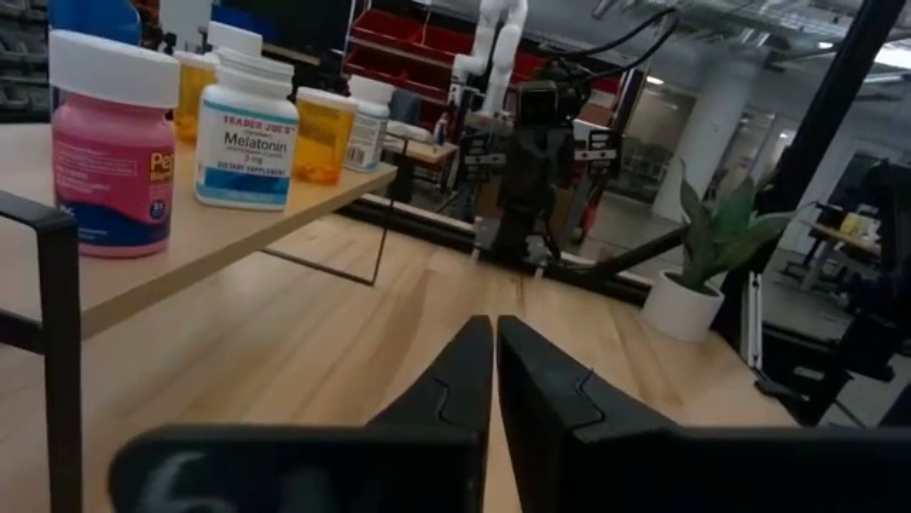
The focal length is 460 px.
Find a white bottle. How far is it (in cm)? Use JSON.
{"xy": [248, 113], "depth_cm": 23.9}
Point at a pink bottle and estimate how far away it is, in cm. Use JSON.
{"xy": [118, 79], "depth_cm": 16.0}
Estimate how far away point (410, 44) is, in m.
4.815
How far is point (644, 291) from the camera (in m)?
0.766
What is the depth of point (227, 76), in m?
0.229
